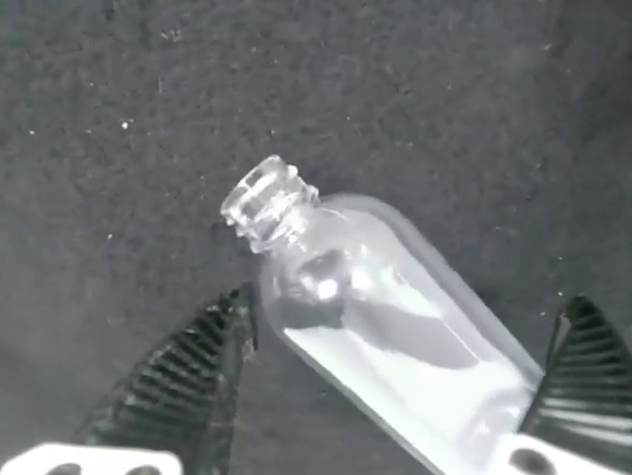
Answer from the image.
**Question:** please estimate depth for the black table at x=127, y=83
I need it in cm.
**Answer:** Roughly 12 centimeters from the viewpoint.

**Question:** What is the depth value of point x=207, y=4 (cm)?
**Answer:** The camera is 11 centimeters from point x=207, y=4.

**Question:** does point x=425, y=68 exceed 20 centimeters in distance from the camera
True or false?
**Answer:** false

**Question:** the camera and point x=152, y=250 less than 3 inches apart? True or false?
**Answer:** false

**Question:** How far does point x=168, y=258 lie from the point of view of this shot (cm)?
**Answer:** Close to 14 centimeters.

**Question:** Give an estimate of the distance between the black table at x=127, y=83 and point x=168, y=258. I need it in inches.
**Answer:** 2 inches or so.

